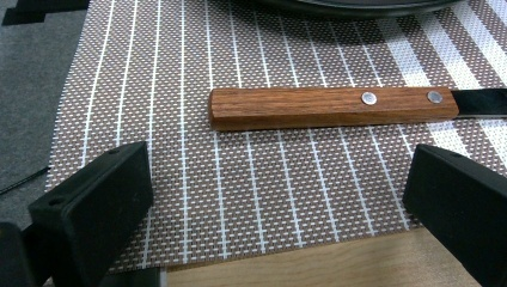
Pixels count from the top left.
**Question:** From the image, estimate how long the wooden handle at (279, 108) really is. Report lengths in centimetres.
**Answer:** 9.8 cm.

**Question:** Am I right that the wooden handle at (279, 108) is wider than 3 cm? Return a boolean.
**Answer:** False

